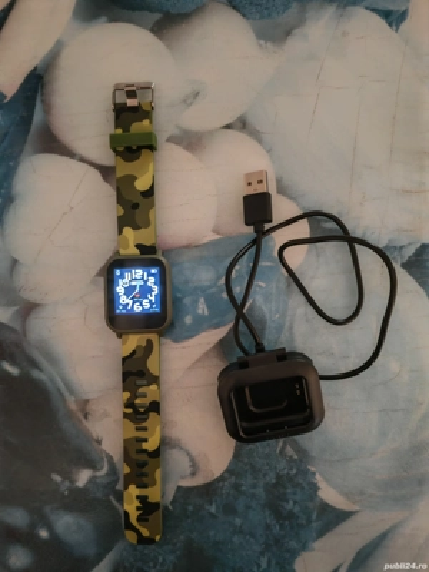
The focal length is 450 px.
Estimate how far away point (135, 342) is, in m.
0.230
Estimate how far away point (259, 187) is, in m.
0.230
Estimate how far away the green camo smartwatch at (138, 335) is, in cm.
23.3
